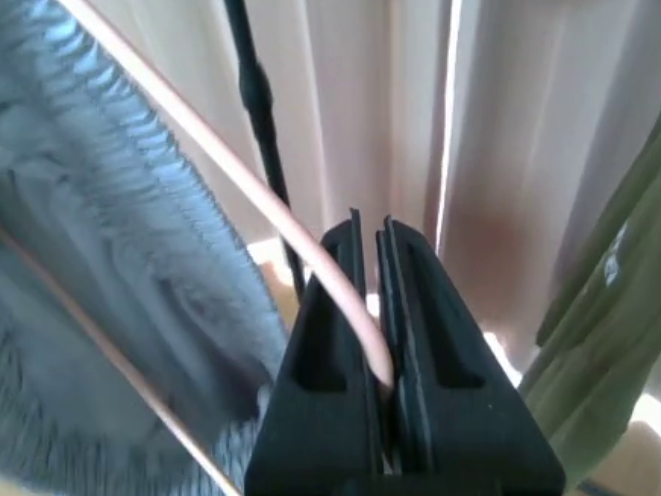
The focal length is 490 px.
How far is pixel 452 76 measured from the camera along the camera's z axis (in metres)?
0.672

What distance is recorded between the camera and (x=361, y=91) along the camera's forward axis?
736mm

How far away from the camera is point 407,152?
79.7 cm

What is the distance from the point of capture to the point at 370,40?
2.179 feet

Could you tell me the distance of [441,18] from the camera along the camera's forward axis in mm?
615

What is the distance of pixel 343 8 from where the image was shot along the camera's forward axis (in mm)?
645

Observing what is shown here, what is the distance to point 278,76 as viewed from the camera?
797 millimetres

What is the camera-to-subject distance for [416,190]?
85.9cm

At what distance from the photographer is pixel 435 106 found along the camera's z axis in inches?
28.23
